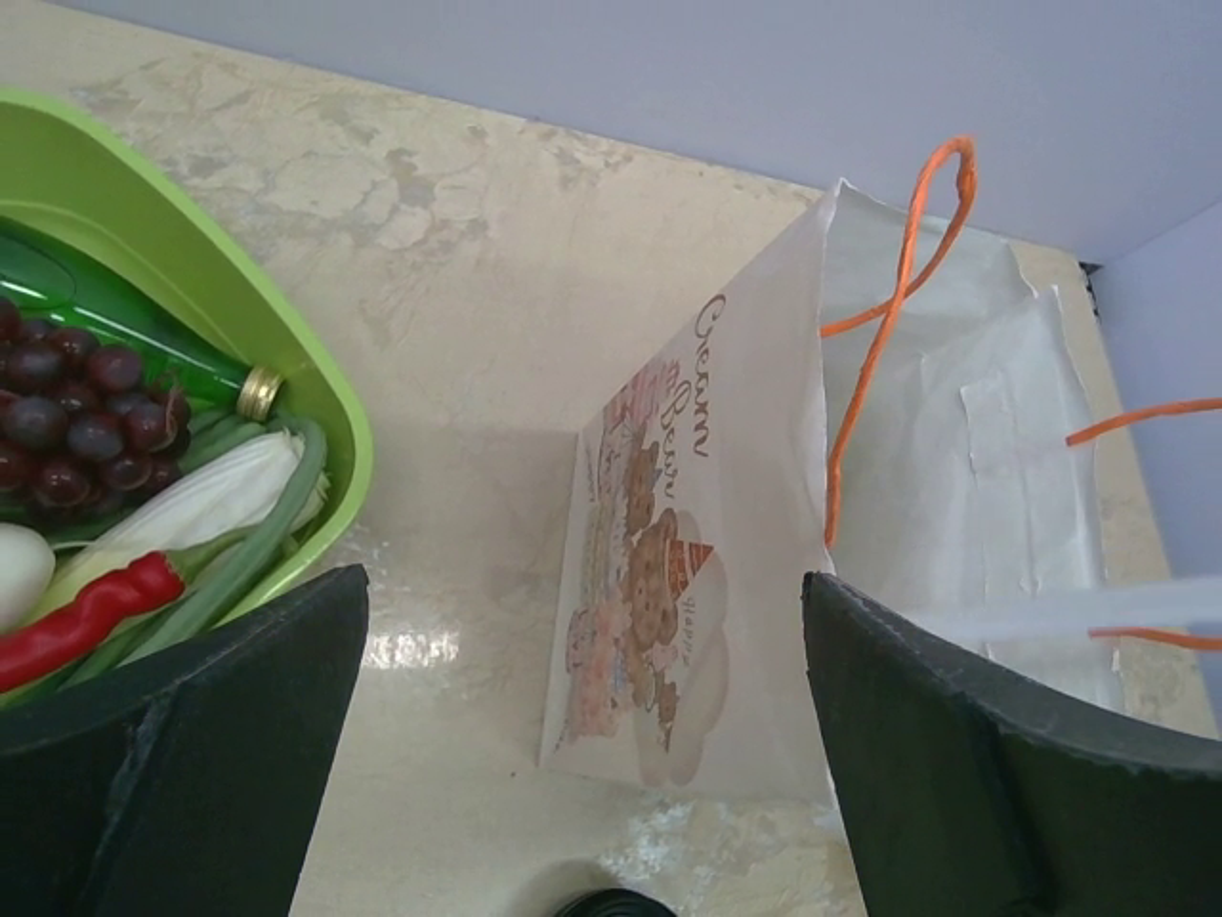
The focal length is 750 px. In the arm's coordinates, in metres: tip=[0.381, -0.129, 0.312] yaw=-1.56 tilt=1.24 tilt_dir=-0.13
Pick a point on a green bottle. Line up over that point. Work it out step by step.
Green bottle: pixel (58, 285)
Going straight down, the gripper lands at: (399, 696)
Gap right in the picture ≈ -0.181 m
Gap up in the picture ≈ 0.172 m
Picture right, in the arm's axes = (cos(yaw), sin(yaw)) = (cos(-1.56), sin(-1.56)) = (0.011, -1.000)
Picture up, in the arm's axes = (-sin(yaw), cos(yaw)) = (1.000, 0.011)
Move = gap right × picture right + gap up × picture up = -0.181 × (0.011, -1.000) + 0.172 × (1.000, 0.011) = (0.170, 0.183) m
New position = tip + move = (0.381, -0.129) + (0.170, 0.183) = (0.551, 0.054) m
Length of the move = √(0.170² + 0.183²) = 0.250 m
Lined up already (within 0.02 m)? 0.250 ≥ 0.02, so no
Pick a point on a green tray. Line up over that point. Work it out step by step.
Green tray: pixel (73, 182)
Going straight down, the gripper lands at: (399, 696)
Gap right in the picture ≈ -0.195 m
Gap up in the picture ≈ 0.244 m
Picture right, in the arm's axes = (cos(yaw), sin(yaw)) = (cos(-1.56), sin(-1.56)) = (0.011, -1.000)
Picture up, in the arm's axes = (-sin(yaw), cos(yaw)) = (1.000, 0.011)
Move = gap right × picture right + gap up × picture up = -0.195 × (0.011, -1.000) + 0.244 × (1.000, 0.011) = (0.242, 0.198) m
New position = tip + move = (0.381, -0.129) + (0.242, 0.198) = (0.623, 0.069) m
Length of the move = √(0.242² + 0.198²) = 0.313 m
Lined up already (within 0.02 m)? 0.313 ≥ 0.02, so no
